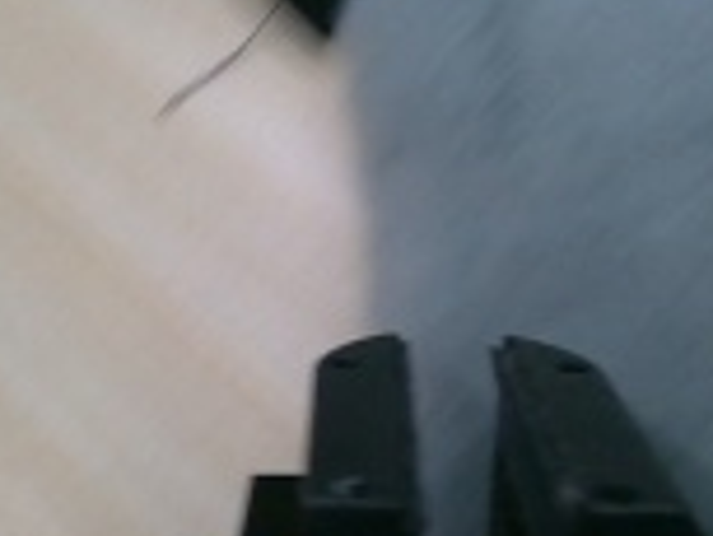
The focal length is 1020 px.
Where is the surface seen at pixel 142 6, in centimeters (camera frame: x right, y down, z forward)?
(-4.1, -5.0, 20.0)

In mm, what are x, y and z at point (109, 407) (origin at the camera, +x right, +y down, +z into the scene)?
(-39, 22, 160)

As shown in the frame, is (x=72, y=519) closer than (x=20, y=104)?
Yes

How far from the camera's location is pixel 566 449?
0.081m

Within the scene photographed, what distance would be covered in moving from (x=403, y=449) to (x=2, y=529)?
94 millimetres

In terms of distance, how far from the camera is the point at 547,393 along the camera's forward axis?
0.301 feet

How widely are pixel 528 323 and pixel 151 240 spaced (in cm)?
6.6

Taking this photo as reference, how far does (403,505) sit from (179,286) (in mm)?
103

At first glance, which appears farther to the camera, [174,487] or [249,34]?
[249,34]

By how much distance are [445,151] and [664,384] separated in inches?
2.07

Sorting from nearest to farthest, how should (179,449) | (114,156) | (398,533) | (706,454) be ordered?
(398,533) → (706,454) → (179,449) → (114,156)

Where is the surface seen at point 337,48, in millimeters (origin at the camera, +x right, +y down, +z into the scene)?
(-3, -39, 186)

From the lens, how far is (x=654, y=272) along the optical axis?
15.5 cm

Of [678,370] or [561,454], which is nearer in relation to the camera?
[561,454]

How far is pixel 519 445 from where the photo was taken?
3.52 inches

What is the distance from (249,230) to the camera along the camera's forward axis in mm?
174

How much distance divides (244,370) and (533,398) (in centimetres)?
7.8

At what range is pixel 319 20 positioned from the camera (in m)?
0.185

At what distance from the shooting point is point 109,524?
0.151 metres

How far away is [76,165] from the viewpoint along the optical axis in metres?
0.183

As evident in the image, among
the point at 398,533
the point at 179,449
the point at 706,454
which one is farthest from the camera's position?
the point at 179,449

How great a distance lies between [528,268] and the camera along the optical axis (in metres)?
0.158

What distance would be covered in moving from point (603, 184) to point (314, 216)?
48mm
